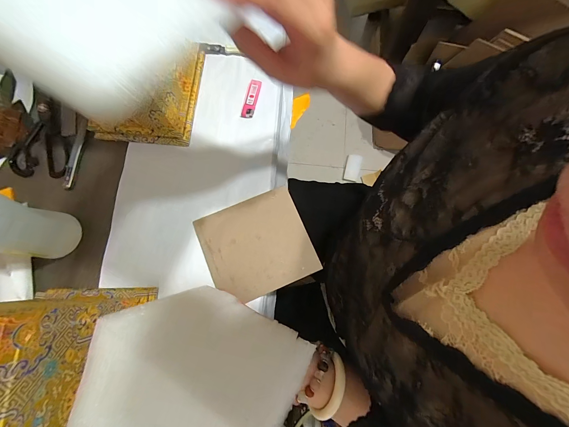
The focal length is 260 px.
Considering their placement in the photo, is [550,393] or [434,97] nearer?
[550,393]

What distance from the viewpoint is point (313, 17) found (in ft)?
0.613

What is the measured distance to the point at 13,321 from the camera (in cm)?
20.8

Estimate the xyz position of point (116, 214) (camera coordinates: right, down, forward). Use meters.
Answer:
(-0.272, 0.001, 0.425)

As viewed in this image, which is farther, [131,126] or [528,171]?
[131,126]

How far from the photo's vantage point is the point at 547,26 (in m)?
0.738

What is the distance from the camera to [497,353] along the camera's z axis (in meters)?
0.175

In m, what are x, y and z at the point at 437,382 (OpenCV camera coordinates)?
(0.123, 0.136, 0.211)

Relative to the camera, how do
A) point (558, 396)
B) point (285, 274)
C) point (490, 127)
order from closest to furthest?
point (558, 396)
point (490, 127)
point (285, 274)

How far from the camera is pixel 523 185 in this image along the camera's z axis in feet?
0.617

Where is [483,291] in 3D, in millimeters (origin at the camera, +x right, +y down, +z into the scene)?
(141, 56, 188)

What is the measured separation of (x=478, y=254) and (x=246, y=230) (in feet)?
1.050

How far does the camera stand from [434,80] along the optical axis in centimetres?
33.8

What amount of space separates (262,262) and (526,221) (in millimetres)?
329

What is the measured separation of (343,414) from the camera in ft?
1.083

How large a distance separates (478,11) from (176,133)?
1.054 meters

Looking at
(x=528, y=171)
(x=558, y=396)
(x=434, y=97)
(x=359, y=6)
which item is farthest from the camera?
(x=359, y=6)

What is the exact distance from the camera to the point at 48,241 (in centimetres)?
38.3

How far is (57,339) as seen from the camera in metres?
0.246

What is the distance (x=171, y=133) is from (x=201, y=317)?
0.325 m

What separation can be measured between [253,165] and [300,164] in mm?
785

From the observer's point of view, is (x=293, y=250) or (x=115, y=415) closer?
(x=115, y=415)

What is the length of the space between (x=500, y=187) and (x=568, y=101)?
0.071m
